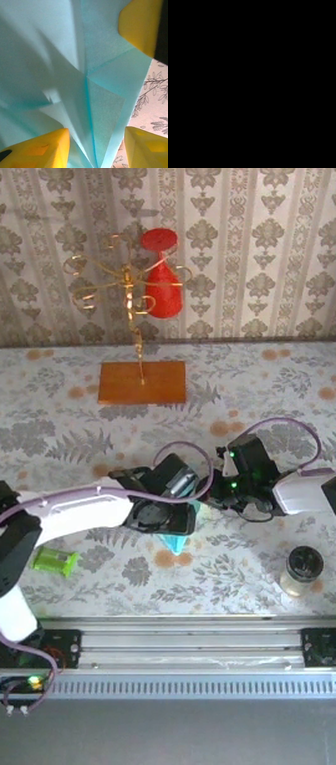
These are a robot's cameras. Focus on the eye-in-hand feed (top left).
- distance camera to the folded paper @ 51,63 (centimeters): 10
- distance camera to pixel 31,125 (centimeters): 10
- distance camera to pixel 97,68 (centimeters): 11
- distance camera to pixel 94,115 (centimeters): 11
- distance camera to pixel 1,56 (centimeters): 9
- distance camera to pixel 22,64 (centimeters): 10
